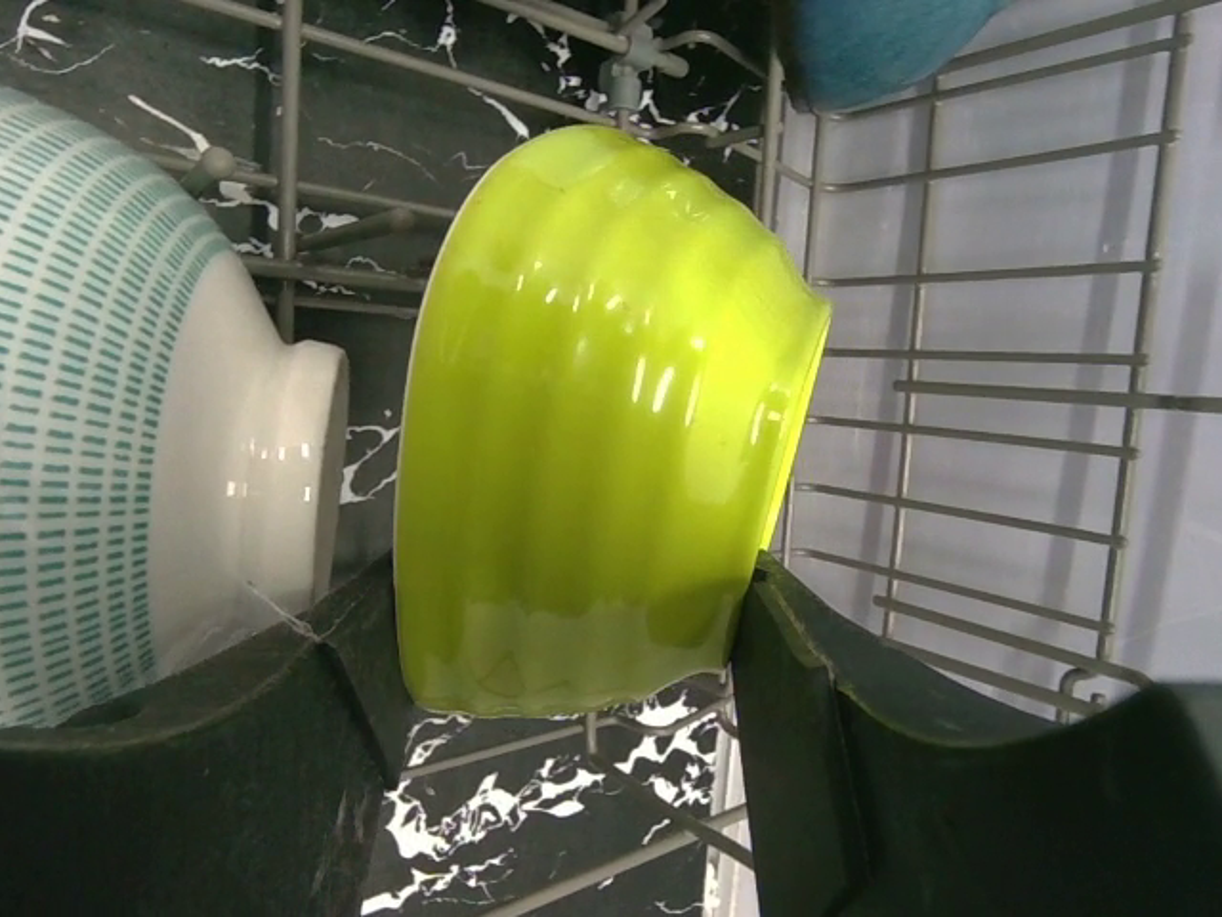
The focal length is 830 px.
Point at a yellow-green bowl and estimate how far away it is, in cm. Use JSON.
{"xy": [615, 358], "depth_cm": 10.6}
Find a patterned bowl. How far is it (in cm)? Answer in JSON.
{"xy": [75, 428], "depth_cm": 9.6}
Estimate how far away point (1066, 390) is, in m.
0.281
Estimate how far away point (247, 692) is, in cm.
7.9
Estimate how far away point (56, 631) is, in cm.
9.7
